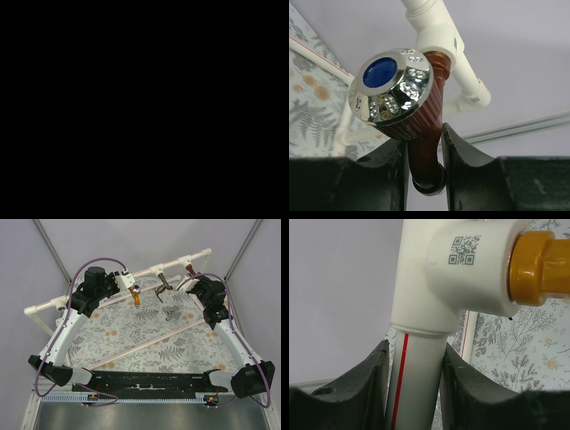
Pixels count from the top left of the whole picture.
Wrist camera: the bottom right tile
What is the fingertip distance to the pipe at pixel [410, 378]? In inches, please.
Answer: 1.5 inches
